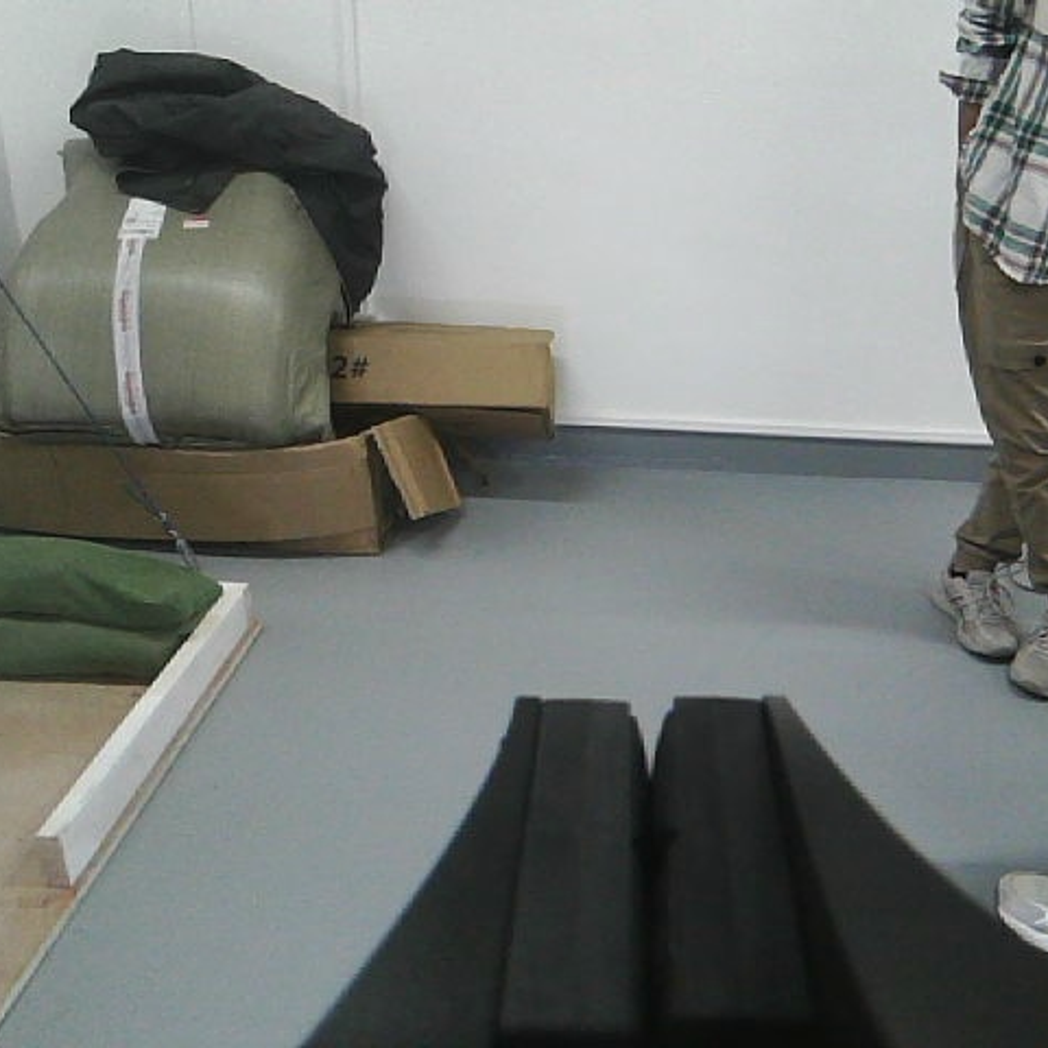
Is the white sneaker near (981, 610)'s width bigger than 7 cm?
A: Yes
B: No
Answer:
A
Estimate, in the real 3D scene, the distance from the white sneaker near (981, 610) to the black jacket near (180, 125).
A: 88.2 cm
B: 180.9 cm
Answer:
B
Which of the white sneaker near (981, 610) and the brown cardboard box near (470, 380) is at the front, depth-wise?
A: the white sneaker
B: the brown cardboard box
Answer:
A
